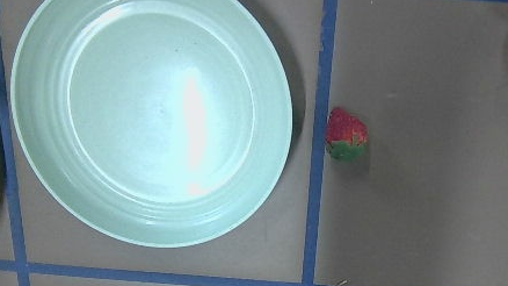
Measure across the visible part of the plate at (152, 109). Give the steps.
Physical size ≈ 19.5 cm
Edge pixels: (12, 104), (290, 104)
Size in pixels = 290 - 12 = 278 px
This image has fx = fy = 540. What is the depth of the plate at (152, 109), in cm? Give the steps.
Depth = focal length × physical size / size in pixels = 540 × 19.5 / 278 = 37.9 cm
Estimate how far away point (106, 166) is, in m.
0.409
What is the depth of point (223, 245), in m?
0.438
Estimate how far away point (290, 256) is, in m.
0.440
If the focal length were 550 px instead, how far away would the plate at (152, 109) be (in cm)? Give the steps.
Depth = focal length × physical size / size in pixels = 550 × 19.5 / 278 = 38.6 cm
